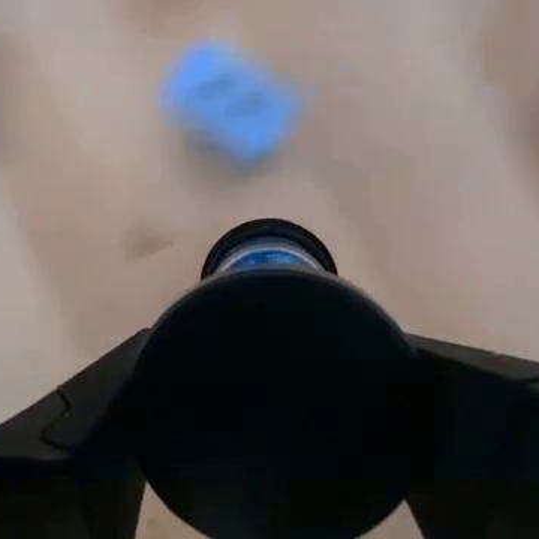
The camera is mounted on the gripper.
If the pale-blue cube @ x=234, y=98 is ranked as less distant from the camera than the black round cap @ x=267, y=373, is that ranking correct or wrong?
wrong
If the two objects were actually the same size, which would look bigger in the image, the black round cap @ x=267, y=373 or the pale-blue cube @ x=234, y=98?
the black round cap
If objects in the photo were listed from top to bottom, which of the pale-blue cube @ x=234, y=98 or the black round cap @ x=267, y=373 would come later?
the black round cap
